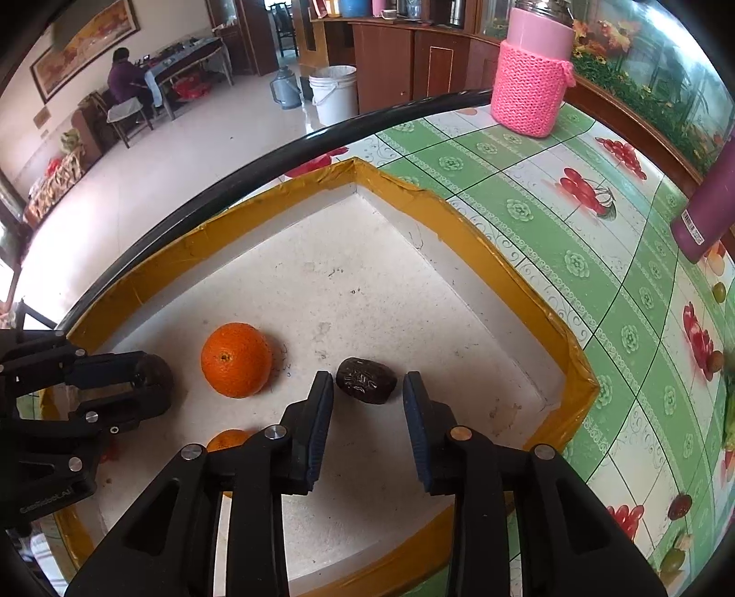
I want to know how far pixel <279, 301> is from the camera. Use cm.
approximately 15.0 centimeters
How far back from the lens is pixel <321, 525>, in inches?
approximately 3.9 inches
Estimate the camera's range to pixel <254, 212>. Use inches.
approximately 5.8 inches
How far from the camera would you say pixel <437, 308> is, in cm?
approximately 14.3 centimeters
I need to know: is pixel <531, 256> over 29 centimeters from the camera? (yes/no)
no
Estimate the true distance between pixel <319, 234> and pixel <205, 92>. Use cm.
approximately 392.1 centimeters
